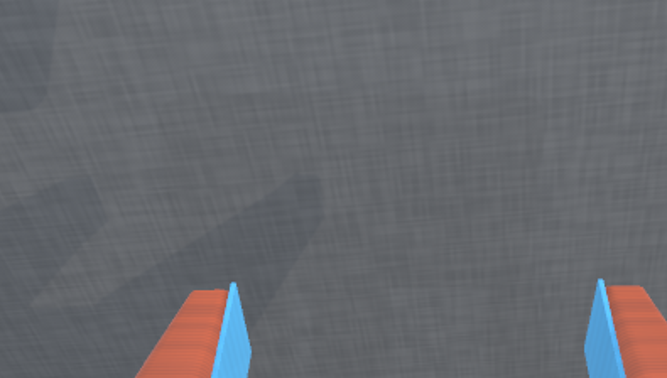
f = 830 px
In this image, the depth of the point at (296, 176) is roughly nineteen centimetres.
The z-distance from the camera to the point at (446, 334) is twenty-three centimetres.
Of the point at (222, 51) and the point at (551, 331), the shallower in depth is the point at (222, 51).
